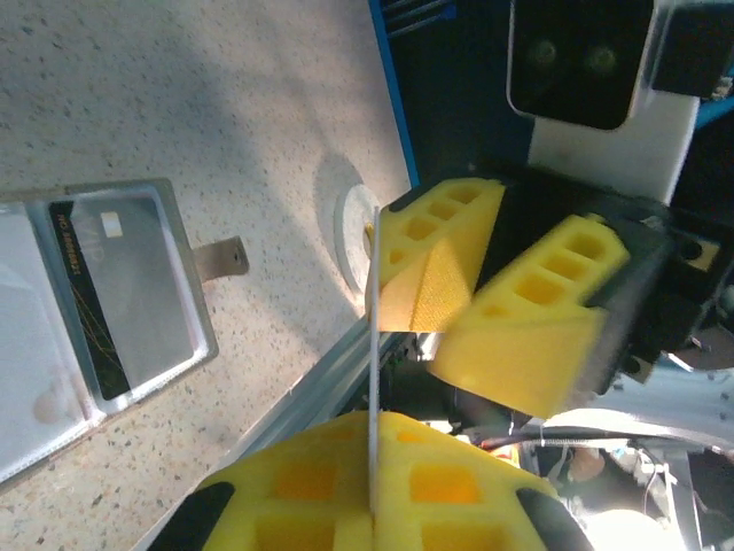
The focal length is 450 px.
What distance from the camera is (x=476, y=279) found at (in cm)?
15.8

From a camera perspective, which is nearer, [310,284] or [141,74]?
[141,74]

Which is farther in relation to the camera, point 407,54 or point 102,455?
point 407,54

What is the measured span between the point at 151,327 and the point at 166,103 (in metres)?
0.130

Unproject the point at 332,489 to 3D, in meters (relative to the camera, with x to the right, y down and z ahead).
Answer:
(-0.005, 0.032, 0.067)

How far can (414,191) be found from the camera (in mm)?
151

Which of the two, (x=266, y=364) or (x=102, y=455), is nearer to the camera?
(x=102, y=455)

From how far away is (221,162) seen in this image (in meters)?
0.290

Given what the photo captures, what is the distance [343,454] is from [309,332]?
0.934 feet

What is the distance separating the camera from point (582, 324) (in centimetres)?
10.3

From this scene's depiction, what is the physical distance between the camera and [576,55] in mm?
132

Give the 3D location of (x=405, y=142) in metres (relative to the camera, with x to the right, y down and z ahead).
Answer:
(0.058, -0.198, 0.669)

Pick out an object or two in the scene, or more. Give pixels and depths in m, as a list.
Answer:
- dark card (91, 301): 0.187 m

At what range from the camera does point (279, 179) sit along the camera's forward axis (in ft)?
1.131

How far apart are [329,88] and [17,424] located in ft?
1.261

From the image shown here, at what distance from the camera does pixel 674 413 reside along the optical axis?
36.9cm

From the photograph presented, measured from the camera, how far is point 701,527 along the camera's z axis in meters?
0.680

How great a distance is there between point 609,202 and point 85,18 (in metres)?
0.248
